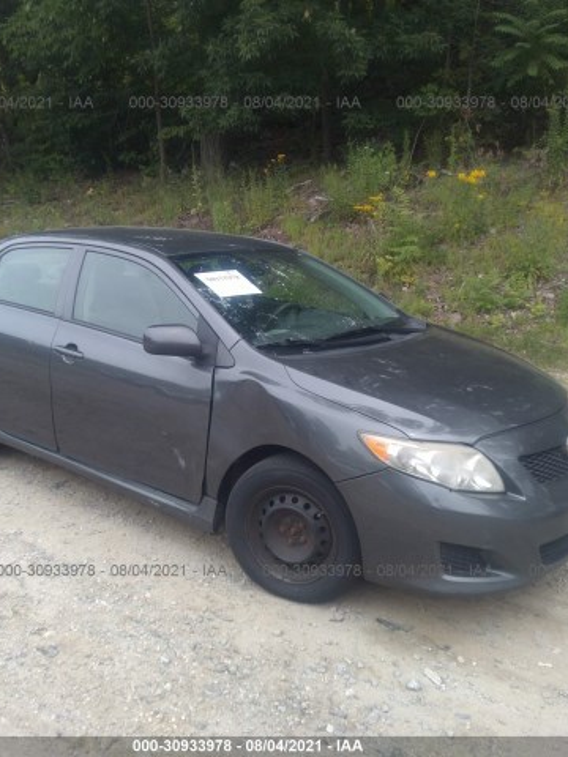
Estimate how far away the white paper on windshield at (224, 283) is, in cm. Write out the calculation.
Edge pixels: (195, 275), (262, 292)
True size ~ 37.5 cm
Size in pixels = sqrt((262 - 195)**2 + (292 - 275)**2) = 69 px
Focal length ~ 870 px
Depth = focal length * true size / size in pixels = 870 * 37.5 / 69 = 472.8 cm
